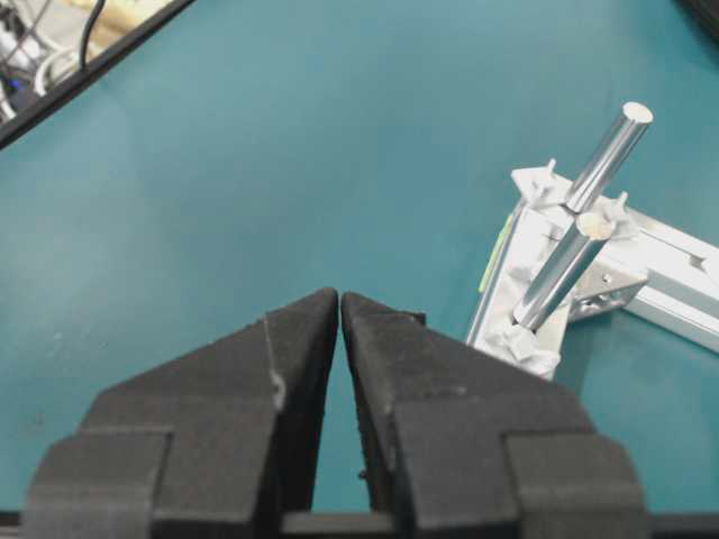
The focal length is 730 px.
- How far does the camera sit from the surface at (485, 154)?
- Approx. 37.0 centimetres
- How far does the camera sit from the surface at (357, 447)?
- Approx. 24.9 centimetres
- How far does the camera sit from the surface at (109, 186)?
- Approx. 29.6 centimetres
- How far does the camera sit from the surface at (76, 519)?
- Approx. 6.7 centimetres
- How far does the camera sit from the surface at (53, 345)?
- Approx. 24.5 centimetres
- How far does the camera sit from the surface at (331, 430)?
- Approx. 25.1 centimetres
